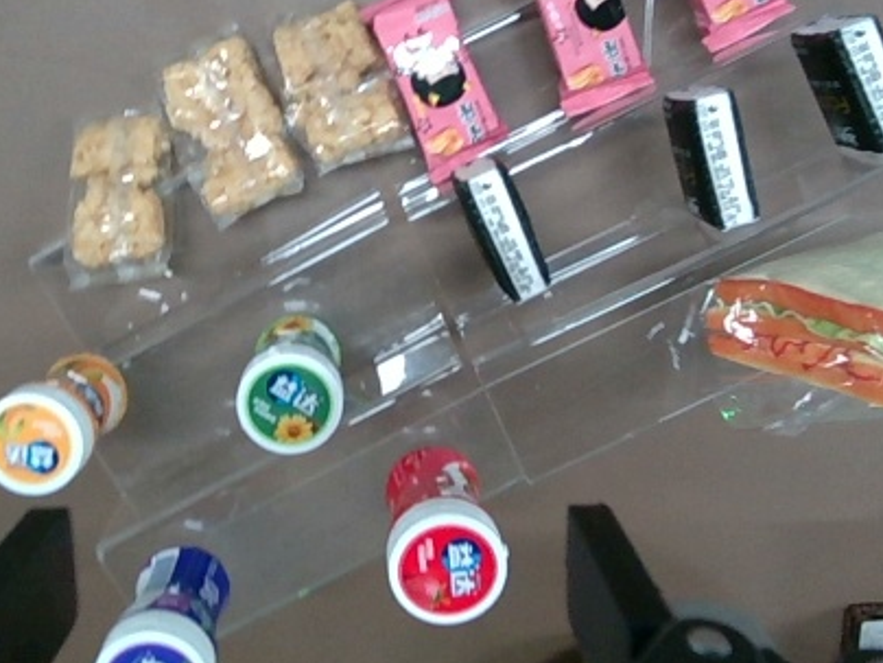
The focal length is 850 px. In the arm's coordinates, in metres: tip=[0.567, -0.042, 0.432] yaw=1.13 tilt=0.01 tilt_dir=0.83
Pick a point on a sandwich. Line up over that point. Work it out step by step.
Sandwich: at (879, 316)
Where the gripper would land: (367, 219)
Offset right in the image: about 0.221 m
Offset up in the image: about -0.016 m
Image right, in the arm's axes = (cos(yaw), sin(yaw)) = (cos(1.13), sin(1.13)) = (0.427, 0.904)
Image up, in the arm's axes = (-sin(yaw), cos(yaw)) = (-0.904, 0.427)
Move = offset right * image right + offset up * image up = 0.221 * (0.427, 0.904) + (-0.016) * (-0.904, 0.427) = (0.109, 0.193) m
New position = tip + move = (0.567, -0.042) + (0.109, 0.193) = (0.676, 0.151) m
Length of the move = sqrt(0.109^2 + 0.193^2) = 0.222 m
Already lined up (within 0.02 m)? 0.222 >= 0.02, so no
